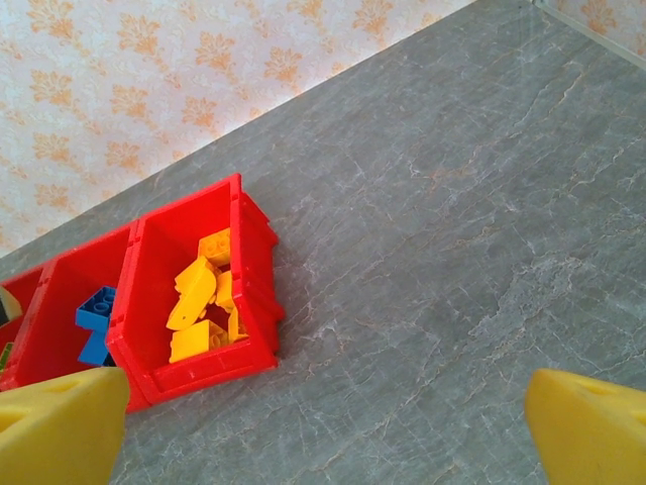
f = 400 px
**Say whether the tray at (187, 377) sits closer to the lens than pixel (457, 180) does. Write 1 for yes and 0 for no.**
1

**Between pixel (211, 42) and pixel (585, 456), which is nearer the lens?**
pixel (585, 456)

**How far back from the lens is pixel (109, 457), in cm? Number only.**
8.6

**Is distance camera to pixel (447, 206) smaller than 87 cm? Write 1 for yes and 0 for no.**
1

